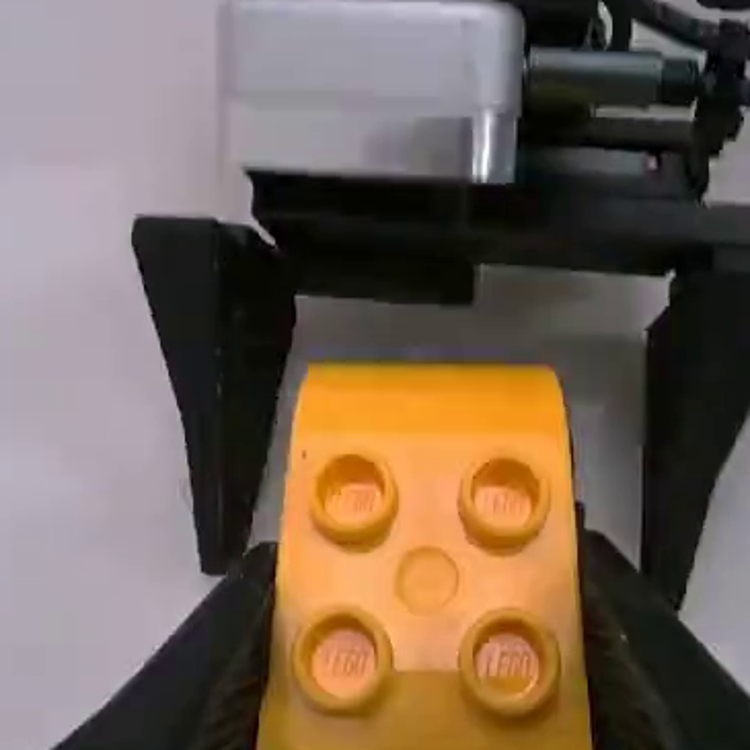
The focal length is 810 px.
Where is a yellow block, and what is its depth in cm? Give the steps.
Pixel: (428, 498)
Endpoints: (278, 568), (580, 568)
Span in pixels = 580 - 278 = 302 px
True span ≈ 3.2 cm
Depth = focal length × true span / span in pixels = 810 × 3.2 / 302 = 8.6 cm
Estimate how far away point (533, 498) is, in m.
0.09
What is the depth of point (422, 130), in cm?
10.6
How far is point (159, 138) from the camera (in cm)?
31.0
